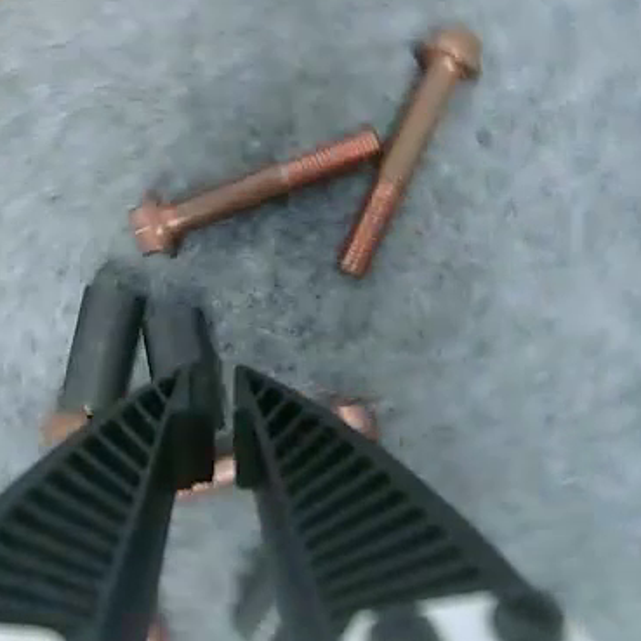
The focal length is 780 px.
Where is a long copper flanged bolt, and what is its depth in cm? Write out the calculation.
Position in the image: (452, 51)
Edges: (377, 248), (462, 26)
Apparent span = √((462 - 377)² + (248 - 26)²) = 238 px
Physical span ≈ 6.8 cm
Distance from the camera = focal length × physical span / apparent span = 780 × 6.8 / 238 = 22.3 cm
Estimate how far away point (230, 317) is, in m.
0.23
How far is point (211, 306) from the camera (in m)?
0.23
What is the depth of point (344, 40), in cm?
23.9
